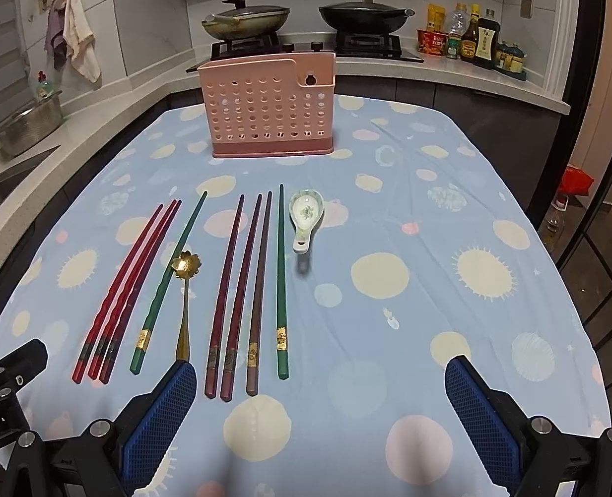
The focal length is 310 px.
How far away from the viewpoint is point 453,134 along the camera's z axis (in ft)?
1.663

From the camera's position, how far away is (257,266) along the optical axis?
276 millimetres

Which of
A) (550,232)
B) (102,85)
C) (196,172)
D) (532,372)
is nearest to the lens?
(532,372)

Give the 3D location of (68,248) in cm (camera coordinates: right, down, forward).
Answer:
(-31.5, -0.8, 31.9)

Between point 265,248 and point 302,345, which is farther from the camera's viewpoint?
point 265,248

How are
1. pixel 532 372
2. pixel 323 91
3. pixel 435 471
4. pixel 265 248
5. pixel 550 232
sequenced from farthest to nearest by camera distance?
pixel 550 232
pixel 323 91
pixel 265 248
pixel 532 372
pixel 435 471

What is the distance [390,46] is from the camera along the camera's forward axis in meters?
0.901

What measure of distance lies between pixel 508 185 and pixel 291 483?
1.200 metres

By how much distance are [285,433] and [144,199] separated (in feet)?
1.149

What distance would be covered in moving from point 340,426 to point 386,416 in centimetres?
3.2

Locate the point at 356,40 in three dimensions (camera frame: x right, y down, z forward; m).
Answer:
(0.168, -0.761, 0.923)

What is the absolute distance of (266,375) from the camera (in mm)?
203

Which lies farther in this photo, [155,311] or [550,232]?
[550,232]

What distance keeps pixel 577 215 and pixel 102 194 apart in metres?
2.359

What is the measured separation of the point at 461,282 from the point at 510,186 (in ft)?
3.272

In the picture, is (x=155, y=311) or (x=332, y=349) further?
(x=155, y=311)

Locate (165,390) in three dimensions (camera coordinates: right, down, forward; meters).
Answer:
(-0.046, 0.044, 0.084)

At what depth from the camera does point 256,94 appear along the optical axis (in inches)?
14.82

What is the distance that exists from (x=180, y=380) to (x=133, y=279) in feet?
0.740

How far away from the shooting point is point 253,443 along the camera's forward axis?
16.7 centimetres

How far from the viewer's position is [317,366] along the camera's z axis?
0.207 meters

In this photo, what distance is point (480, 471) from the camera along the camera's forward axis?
5.36 inches

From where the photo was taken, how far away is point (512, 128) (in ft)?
2.660
